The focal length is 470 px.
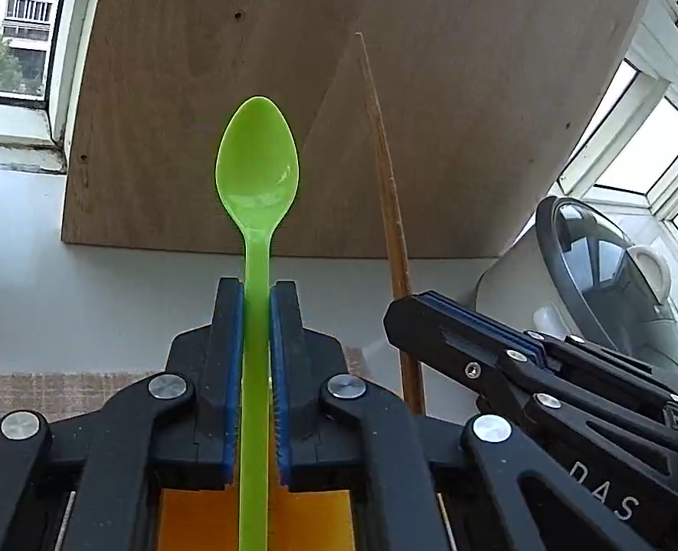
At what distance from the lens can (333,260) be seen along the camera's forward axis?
47.2 centimetres

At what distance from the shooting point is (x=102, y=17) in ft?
0.71

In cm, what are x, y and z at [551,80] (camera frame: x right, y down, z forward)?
(22.7, -18.5, 42.4)

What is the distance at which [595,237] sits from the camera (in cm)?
47.6

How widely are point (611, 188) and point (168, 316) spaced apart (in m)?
1.18

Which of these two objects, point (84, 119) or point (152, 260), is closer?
point (84, 119)

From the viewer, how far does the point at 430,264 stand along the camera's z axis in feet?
1.79

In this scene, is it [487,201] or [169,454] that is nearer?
[169,454]

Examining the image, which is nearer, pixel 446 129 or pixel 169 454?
pixel 169 454

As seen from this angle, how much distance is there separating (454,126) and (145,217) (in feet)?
0.92

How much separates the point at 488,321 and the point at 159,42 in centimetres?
24.0

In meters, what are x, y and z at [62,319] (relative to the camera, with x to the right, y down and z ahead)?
(-0.192, 0.039, 0.294)

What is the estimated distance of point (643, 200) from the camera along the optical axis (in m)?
1.28

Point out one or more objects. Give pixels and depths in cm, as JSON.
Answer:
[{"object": "green plastic spoon", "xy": [256, 182], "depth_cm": 13.5}]

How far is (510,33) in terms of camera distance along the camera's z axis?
35.6cm

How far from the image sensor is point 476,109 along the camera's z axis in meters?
0.41

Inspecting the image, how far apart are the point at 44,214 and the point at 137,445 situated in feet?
1.13

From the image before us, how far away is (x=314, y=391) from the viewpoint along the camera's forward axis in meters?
0.09
